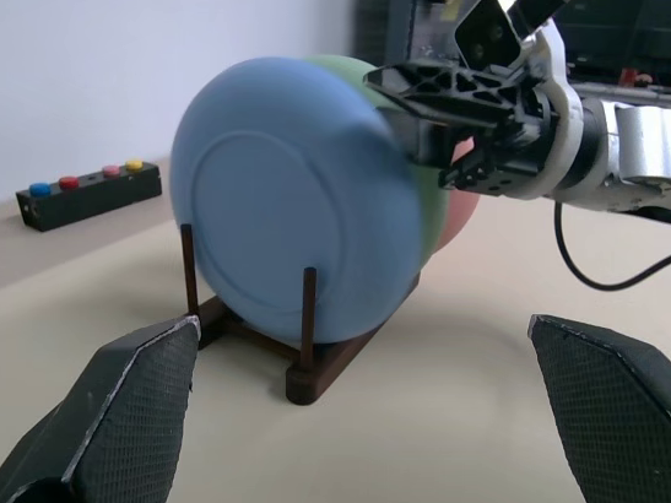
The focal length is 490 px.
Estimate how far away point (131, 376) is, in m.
0.07
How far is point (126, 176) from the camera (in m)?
0.59
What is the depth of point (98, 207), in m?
0.57
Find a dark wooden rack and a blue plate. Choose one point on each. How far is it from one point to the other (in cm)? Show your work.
Dark wooden rack: pixel (318, 364), depth ≈ 31.1 cm
Blue plate: pixel (291, 178), depth ≈ 26.3 cm
Difference across the image ≈ 10.9 cm
Depth difference = 31.1 - 26.3 = 4.8 cm
Distance = √(difference across the image² + depth difference²) = √(10.9² + 4.8²) = 11.9 cm
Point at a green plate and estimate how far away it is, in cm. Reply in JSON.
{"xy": [348, 68], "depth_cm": 27.7}
